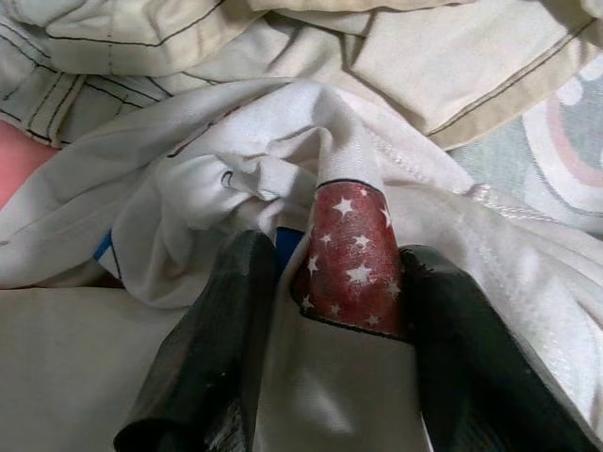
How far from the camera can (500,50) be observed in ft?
0.476

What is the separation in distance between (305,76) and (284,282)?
0.286 feet

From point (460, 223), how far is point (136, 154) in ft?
0.378

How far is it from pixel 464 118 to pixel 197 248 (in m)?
0.114

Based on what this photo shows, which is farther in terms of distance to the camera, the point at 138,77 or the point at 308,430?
the point at 138,77

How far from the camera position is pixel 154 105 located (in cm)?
14.4

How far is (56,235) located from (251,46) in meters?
0.103

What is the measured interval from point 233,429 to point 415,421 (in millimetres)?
37

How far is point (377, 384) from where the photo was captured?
0.077 meters

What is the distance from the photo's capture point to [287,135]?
0.393 feet

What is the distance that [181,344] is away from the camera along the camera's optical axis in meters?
0.061

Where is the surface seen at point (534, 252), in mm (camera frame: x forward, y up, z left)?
(104, -9, -63)

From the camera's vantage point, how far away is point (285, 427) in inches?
3.08

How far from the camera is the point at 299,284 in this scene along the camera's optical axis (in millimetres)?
86

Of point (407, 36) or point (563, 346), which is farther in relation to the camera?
point (407, 36)

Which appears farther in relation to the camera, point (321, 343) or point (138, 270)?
point (138, 270)

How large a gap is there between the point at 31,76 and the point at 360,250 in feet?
0.480

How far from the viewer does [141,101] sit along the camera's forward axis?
14.8cm

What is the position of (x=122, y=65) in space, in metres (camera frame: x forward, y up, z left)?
(0.143, 0.058, 0.068)

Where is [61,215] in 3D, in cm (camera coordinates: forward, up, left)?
(14.3, 0.2, 9.1)

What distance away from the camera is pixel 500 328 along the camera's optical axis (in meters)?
0.065
